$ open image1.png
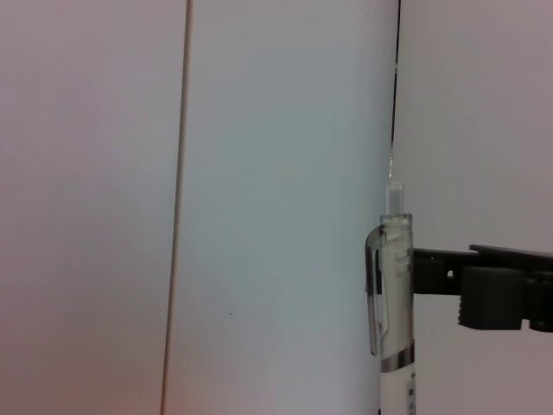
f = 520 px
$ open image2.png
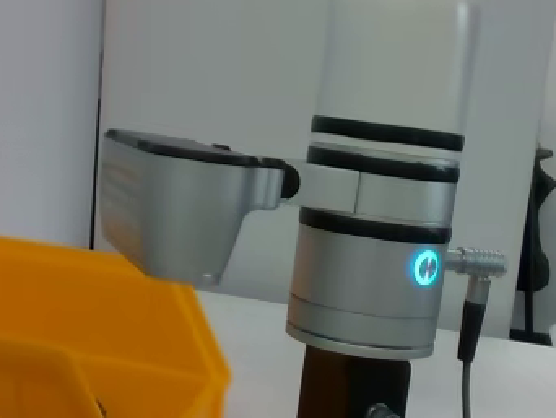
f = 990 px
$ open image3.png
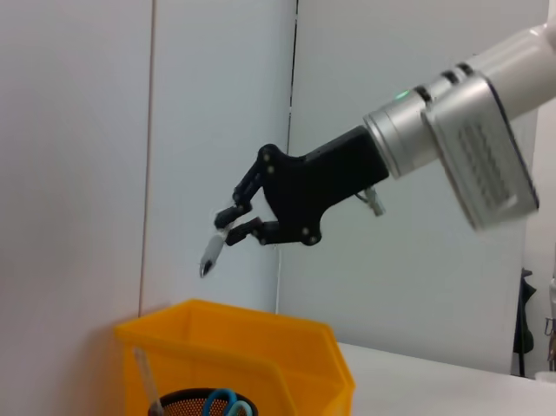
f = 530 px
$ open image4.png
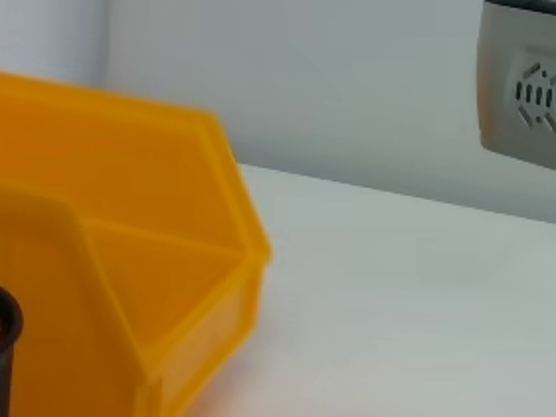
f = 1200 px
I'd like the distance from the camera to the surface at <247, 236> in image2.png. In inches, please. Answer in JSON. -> {"result_in": 36.0}
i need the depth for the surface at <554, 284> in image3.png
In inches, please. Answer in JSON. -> {"result_in": 91.5}
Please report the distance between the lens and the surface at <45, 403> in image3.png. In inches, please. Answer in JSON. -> {"result_in": 19.6}
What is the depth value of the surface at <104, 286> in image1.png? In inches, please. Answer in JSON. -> {"result_in": 15.6}
